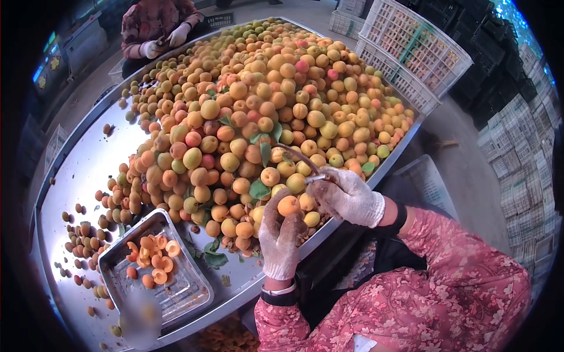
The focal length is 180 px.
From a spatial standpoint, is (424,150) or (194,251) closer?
(194,251)

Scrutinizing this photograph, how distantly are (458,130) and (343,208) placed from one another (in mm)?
2360

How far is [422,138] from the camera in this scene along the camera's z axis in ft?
3.802

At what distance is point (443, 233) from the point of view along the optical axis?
220 mm

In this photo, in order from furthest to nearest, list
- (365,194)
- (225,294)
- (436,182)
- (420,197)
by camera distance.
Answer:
(420,197)
(436,182)
(225,294)
(365,194)

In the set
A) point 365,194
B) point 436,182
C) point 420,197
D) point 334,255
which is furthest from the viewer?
point 420,197

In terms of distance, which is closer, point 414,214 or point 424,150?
point 414,214

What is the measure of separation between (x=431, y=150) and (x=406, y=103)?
0.745 m

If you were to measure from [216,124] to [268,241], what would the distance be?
27.8cm

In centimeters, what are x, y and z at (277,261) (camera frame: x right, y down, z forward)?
(-2.3, 13.9, 24.8)

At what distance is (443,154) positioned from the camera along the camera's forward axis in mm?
1150

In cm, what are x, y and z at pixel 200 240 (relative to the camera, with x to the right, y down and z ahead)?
(-22.1, 16.9, 37.3)

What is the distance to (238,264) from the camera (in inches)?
14.31

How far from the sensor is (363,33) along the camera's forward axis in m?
0.632

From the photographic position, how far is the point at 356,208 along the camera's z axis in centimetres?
22.8

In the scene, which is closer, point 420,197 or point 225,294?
point 225,294

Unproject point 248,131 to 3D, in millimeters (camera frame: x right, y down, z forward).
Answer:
(-97, -87, 387)

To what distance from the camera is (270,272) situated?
0.834ft

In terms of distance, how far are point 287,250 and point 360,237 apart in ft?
1.295

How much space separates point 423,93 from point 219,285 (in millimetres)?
1014

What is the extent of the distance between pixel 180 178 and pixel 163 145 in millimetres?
91

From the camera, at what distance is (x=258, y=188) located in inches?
15.19

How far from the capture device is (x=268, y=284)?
0.258 metres
